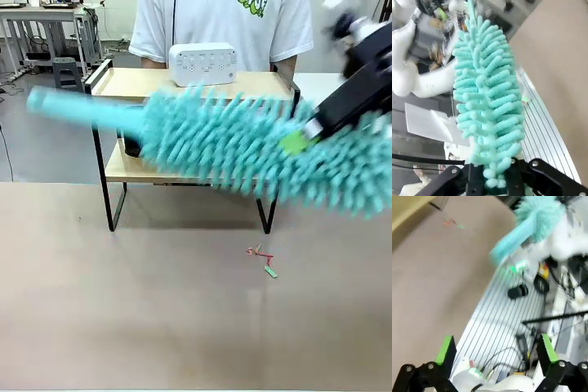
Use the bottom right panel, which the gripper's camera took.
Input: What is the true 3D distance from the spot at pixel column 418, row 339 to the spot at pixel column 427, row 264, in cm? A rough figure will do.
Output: ~28 cm
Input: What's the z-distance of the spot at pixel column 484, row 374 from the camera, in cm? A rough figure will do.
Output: ~65 cm
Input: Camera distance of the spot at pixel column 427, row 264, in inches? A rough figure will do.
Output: ~21 in
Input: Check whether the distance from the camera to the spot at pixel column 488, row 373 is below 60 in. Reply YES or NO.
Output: YES
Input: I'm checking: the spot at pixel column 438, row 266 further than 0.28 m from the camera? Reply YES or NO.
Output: YES
